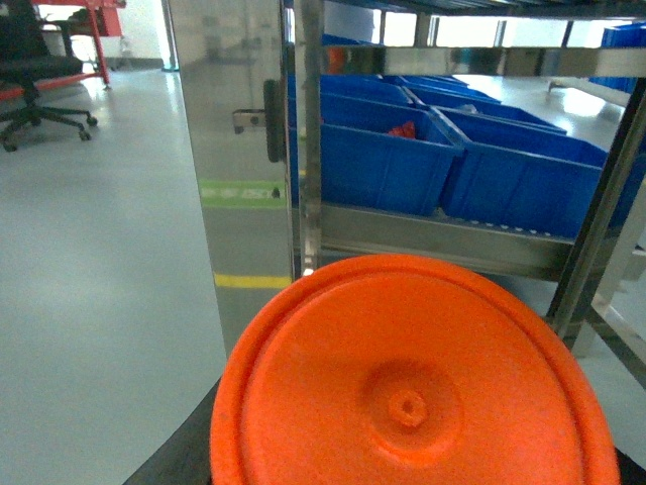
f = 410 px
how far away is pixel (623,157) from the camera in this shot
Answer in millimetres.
722
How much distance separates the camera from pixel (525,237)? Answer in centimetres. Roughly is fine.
88
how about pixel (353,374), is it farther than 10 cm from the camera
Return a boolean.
False
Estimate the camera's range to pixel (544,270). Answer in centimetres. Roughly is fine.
93
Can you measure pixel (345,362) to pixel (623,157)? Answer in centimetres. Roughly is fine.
85
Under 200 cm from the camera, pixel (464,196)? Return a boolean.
True
